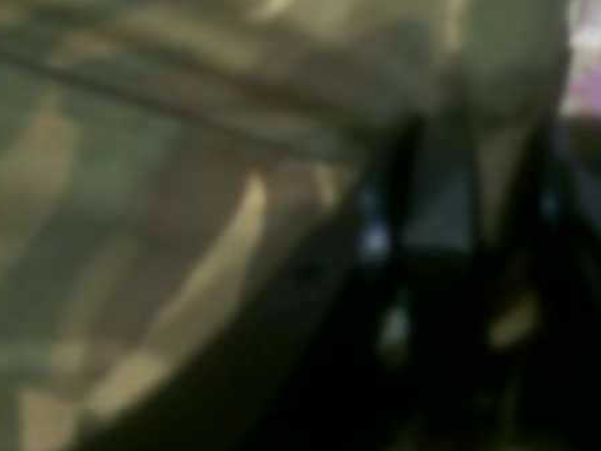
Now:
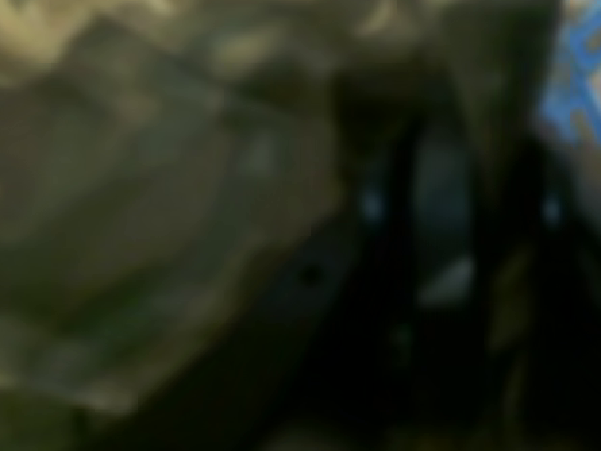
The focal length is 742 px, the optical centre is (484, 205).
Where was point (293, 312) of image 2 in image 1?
on the gripper
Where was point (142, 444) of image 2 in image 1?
on the gripper
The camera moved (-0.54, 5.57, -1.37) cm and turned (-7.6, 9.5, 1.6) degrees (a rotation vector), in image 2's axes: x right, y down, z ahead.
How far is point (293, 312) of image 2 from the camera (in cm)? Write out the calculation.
Match in image 1: it moves with the camera, so can't triangulate
Depth ≈ 7.9 cm
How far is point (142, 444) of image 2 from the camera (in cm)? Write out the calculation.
Match in image 1: it moves with the camera, so can't triangulate
Depth ≈ 6.1 cm
